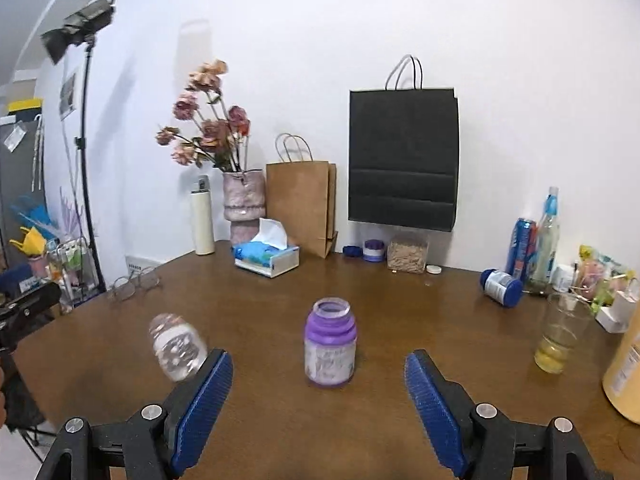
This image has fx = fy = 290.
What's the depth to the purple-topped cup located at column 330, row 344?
325 mm.
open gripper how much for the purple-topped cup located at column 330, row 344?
62 mm.
